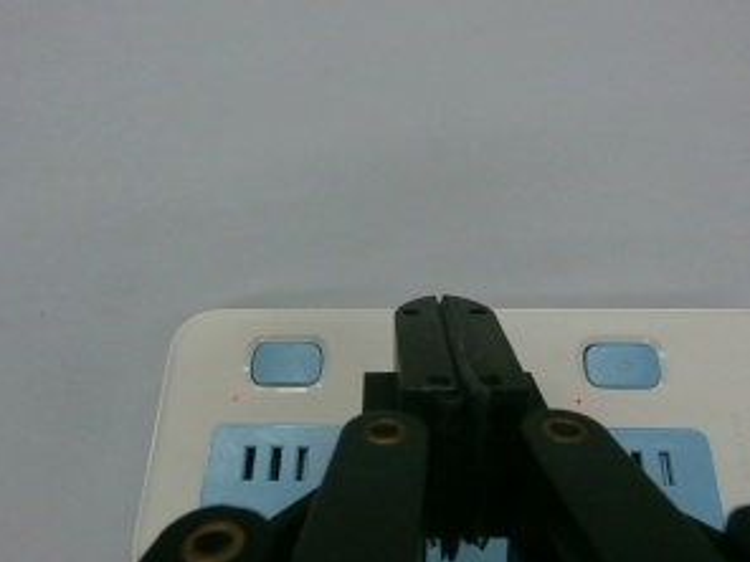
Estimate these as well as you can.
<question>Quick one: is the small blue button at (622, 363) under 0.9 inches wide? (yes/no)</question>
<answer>yes</answer>
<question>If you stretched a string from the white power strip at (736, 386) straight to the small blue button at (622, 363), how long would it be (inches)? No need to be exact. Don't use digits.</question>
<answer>one inch</answer>
